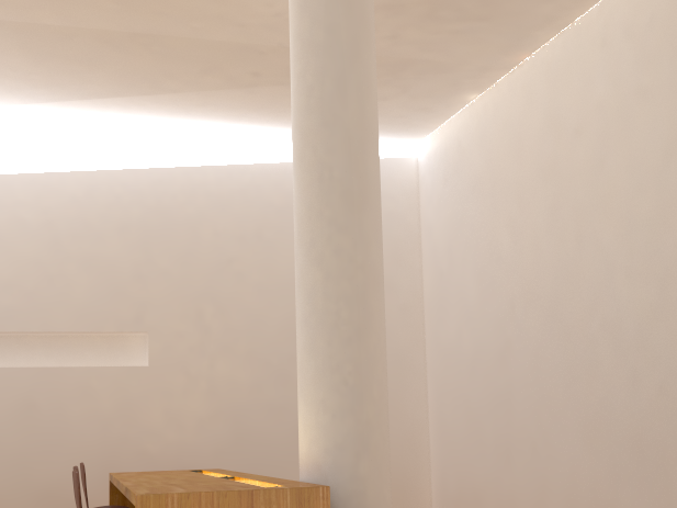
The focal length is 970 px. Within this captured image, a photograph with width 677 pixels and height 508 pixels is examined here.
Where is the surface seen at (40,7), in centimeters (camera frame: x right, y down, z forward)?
(-166, -137, 551)

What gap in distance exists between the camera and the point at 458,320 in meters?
7.28

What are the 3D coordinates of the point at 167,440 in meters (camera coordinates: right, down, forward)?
(-1.29, 1.40, 7.27)

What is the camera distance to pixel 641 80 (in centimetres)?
498

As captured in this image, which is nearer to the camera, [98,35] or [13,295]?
[98,35]

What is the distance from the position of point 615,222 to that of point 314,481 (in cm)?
214

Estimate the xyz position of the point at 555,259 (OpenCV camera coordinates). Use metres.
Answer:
(1.30, 0.03, 5.81)

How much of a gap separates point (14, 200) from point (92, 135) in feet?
2.65

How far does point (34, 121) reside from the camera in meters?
7.41

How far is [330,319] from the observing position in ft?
14.6

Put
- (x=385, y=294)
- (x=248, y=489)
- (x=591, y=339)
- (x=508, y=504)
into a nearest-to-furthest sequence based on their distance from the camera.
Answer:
(x=248, y=489) < (x=591, y=339) < (x=508, y=504) < (x=385, y=294)

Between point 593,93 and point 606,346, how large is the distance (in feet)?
4.60

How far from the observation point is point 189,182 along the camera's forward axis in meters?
7.69

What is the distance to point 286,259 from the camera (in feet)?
25.5

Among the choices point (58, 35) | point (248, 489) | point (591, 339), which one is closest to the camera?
point (248, 489)

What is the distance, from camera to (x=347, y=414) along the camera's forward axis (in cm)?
436

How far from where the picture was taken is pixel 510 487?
6.31 metres

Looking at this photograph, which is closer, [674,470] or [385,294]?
[674,470]

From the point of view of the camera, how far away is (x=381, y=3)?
214 inches

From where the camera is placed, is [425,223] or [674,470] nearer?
[674,470]

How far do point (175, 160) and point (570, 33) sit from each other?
11.2ft

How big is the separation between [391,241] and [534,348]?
2.26 m

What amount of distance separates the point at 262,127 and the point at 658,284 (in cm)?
381
